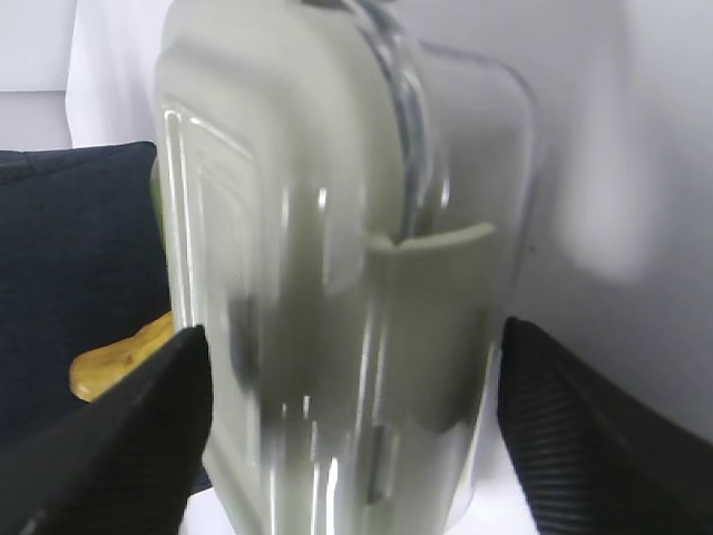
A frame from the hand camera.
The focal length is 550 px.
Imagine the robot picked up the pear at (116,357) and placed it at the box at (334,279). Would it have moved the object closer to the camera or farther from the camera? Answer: closer
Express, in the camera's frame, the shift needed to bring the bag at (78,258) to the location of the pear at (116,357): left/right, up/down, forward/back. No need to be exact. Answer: right: 0.04 metres, down: 0.05 metres and back: 0.03 metres
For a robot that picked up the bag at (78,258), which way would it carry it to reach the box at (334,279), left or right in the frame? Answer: right
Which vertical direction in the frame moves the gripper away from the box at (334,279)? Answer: down
